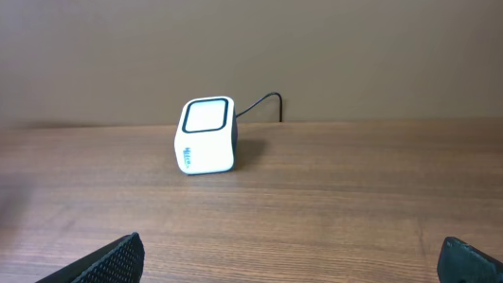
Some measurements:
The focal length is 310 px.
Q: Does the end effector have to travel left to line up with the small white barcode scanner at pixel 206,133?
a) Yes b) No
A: a
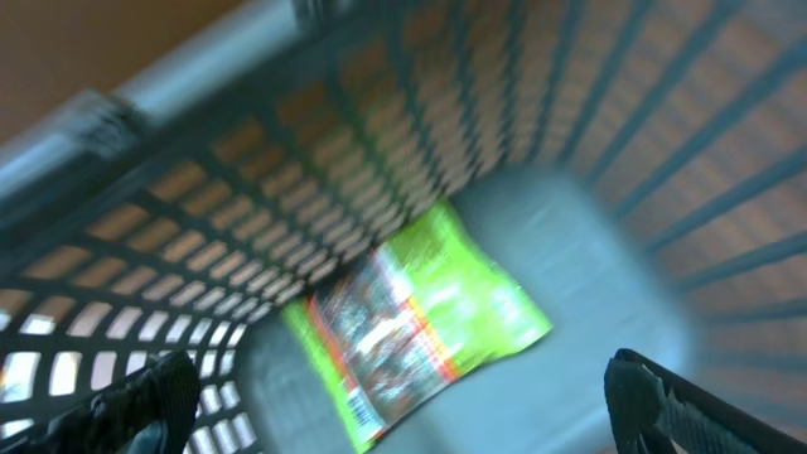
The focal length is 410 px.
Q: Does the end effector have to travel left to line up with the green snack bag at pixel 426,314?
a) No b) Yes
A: a
